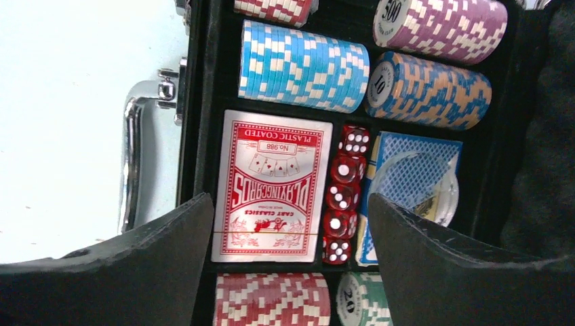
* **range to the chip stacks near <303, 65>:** 14.6 cm.
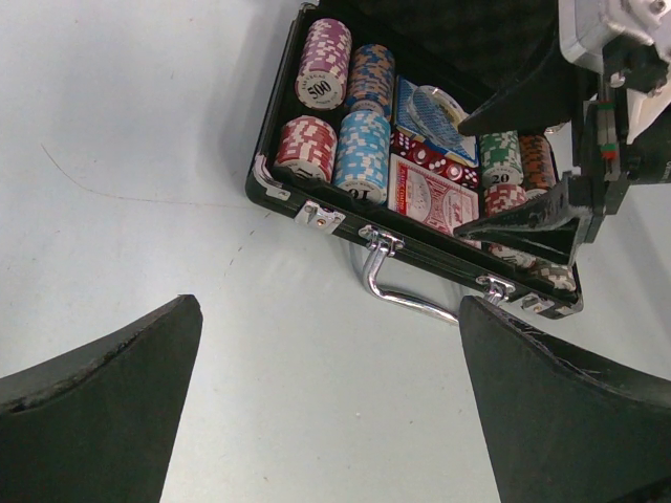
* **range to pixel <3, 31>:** 27.7 cm.
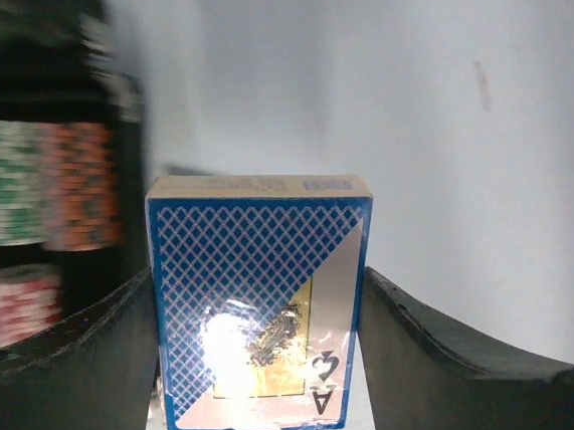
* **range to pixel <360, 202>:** 12.4 cm.
